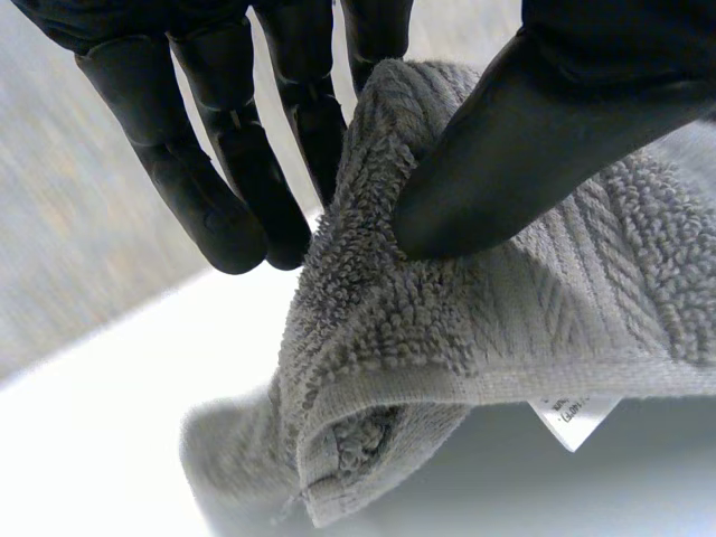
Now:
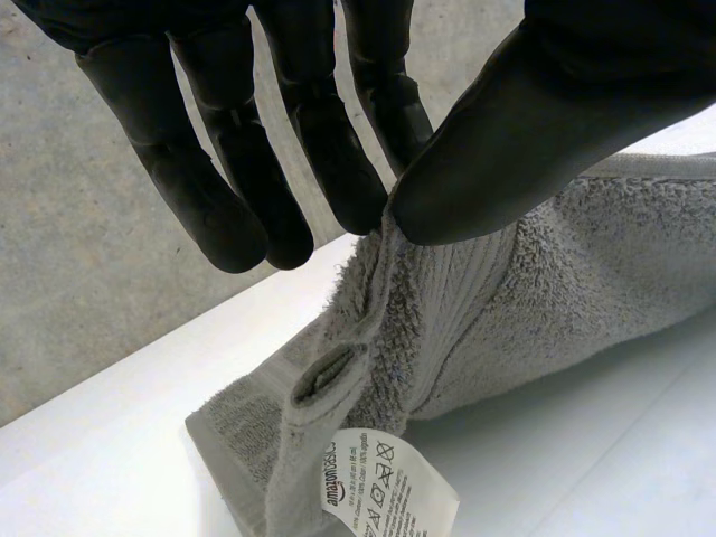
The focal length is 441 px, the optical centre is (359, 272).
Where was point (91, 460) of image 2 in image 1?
[64, 451]
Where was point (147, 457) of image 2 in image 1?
[130, 450]
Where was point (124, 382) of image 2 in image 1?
[102, 357]
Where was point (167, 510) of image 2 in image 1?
[156, 521]
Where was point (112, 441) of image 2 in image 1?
[89, 429]
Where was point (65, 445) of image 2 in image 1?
[34, 431]
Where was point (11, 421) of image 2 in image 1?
out of view
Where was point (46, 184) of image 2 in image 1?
[1, 126]
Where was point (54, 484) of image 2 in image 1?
[20, 480]
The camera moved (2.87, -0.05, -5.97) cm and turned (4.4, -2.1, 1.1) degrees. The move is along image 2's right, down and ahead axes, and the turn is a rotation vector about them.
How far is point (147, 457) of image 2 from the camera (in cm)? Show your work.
Same point in image 1: (130, 450)
Lens distortion: small
Corrected for the turn = (130, 450) rotated by (-4.4, 2.1, -1.1) degrees = (146, 491)
Shift in y = 491 - 457 = 34 px
Pixels from centre = 491 - 272 = 219 px
Depth = (focal length * move down - pixels from centre * move ahead) / shift = (441 * (-0.05) - 219 * (-5.97)) / 34 = (-22.05 - (-1307.43)) / 34 = 1285.38 / 34 = 37.8 cm
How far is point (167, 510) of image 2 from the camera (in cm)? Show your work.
Same point in image 1: (156, 521)
Lens distortion: small
Corrected for the turn = (156, 521) rotated by (-4.4, 2.1, -1.1) degrees = (171, 567)
Shift in y = 567 - 510 = 57 px
Pixels from centre = 567 - 272 = 295 px
Depth = (focal length * move down - pixels from centre * move ahead) / shift = (441 * (-0.05) - 295 * (-5.97)) / 57 = (-22.05 - (-1761.15)) / 57 = 1739.1 / 57 = 30.5 cm
